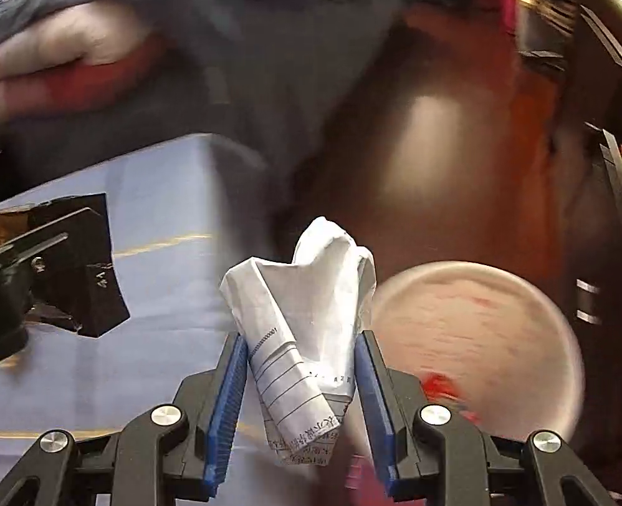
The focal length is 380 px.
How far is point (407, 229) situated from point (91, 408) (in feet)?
2.712

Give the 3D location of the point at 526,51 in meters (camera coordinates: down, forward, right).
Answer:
(-0.947, 1.422, 1.039)

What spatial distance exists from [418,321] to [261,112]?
472mm

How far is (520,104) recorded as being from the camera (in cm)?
124.7

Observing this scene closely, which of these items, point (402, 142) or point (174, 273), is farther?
point (402, 142)

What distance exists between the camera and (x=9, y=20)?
0.424 m

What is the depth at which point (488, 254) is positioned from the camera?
862 millimetres

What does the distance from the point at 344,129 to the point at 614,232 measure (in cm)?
88.8

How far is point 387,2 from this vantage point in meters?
1.222

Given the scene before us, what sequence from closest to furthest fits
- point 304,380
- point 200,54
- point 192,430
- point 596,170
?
1. point 192,430
2. point 304,380
3. point 200,54
4. point 596,170

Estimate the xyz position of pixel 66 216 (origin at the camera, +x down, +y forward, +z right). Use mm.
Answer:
(-12, 113, -85)

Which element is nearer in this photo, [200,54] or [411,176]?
[200,54]

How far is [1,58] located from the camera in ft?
1.530

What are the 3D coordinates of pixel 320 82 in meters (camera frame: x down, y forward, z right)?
(-0.416, 0.871, 0.026)

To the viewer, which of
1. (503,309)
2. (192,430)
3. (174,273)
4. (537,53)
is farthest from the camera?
(537,53)

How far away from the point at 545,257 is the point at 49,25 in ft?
3.678

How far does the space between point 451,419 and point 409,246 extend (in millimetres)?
847

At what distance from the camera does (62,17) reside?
0.365 m

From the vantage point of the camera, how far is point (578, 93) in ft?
2.515

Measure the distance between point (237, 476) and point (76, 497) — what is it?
6.29 inches

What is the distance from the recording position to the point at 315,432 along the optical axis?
101mm

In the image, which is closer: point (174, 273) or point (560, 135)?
point (174, 273)

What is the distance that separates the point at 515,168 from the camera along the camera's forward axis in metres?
1.035
